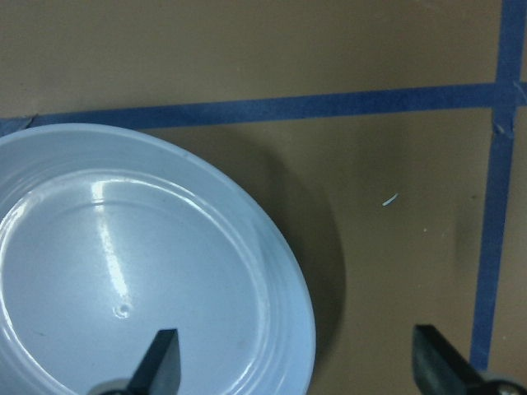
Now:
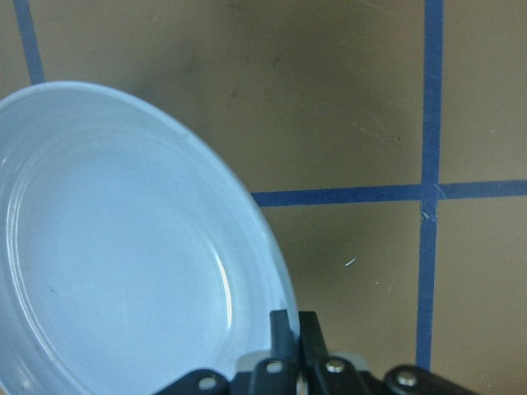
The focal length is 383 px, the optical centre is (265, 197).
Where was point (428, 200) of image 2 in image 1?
[504, 107]
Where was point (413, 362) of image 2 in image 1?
[469, 339]
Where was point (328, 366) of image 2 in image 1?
on the gripper
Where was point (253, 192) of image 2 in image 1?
[254, 99]
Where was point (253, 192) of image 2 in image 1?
[254, 98]
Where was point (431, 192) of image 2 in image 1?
[508, 94]
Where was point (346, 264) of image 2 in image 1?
[383, 203]
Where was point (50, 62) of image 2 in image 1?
out of view
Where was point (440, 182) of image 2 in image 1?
[522, 79]
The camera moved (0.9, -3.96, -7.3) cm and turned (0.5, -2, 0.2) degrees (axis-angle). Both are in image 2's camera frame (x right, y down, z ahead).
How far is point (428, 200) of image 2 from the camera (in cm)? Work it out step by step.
Match in image 1: (504, 107)
Lens distortion: small
With the camera's turn undone = (504, 107) rotated by (-0.5, 2, -0.2) degrees = (522, 108)
Disparity in x = 522 − 428 = 94 px
Pixels from centre = 522 − 265 = 257 px
Depth = (focal length × move right − pixels from centre × move ahead) / disparity = (383 × 0.9 − 257 × (-7.3)) / 94 = (344.7 − (-1876.1)) / 94 = 2220.8 / 94 = 23.6 cm
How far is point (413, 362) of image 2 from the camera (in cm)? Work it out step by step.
Match in image 1: (469, 339)
Lens distortion: small
With the camera's turn undone = (469, 339) rotated by (-0.5, 2, -0.2) degrees = (488, 345)
Disparity in x = 488 − 413 = 75 px
Pixels from centre = 488 − 265 = 223 px
Depth = (focal length × move right − pixels from centre × move ahead) / disparity = (383 × 0.9 − 223 × (-7.3)) / 75 = (344.7 − (-1627.9)) / 75 = 1972.6 / 75 = 26.3 cm
